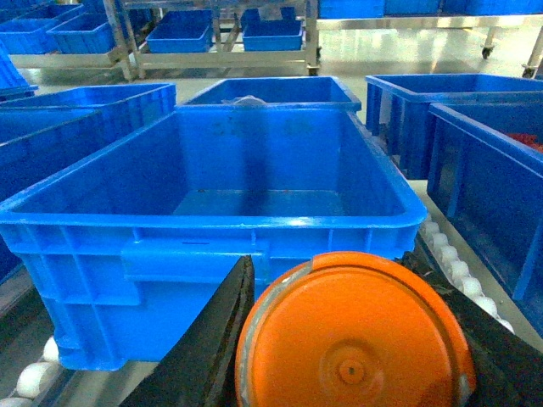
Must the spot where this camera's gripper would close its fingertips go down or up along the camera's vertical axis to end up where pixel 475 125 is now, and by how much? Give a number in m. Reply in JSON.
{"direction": "up", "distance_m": 0.135}

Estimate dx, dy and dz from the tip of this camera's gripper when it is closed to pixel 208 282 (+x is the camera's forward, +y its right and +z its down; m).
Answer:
(0.135, -0.056, 0.028)

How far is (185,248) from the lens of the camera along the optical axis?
23.1 cm

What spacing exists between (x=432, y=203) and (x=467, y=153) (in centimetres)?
19.0

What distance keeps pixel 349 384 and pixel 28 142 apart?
554 millimetres

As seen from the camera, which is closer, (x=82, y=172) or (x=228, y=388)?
(x=228, y=388)

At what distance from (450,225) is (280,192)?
307mm

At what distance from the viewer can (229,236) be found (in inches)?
9.18

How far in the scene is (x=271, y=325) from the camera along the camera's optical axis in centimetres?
6.5

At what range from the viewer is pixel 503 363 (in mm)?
61

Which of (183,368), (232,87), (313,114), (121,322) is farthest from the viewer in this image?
(232,87)

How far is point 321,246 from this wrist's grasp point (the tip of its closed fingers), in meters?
0.134

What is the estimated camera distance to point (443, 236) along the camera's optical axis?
0.523 meters

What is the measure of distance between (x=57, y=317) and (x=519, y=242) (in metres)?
0.471

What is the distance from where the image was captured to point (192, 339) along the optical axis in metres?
0.067

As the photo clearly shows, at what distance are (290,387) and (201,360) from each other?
0.017 metres

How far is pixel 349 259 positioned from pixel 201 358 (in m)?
0.033

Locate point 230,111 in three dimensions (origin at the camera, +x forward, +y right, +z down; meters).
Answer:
(0.607, -0.082, -0.177)

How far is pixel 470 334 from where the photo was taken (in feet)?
0.214

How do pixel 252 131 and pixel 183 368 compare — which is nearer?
pixel 183 368

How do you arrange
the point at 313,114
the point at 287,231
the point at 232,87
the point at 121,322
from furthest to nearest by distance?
1. the point at 232,87
2. the point at 313,114
3. the point at 121,322
4. the point at 287,231

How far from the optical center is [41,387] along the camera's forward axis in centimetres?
31.5

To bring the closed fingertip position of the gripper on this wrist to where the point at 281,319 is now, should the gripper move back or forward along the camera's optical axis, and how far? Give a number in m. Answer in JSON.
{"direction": "back", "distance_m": 0.036}

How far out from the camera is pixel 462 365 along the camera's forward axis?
0.063 metres

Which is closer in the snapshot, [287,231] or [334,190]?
[287,231]

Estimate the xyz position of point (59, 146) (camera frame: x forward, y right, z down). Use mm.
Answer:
(535, -341, -101)

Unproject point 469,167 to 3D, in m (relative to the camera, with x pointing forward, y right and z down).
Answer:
(0.482, 0.276, -0.061)
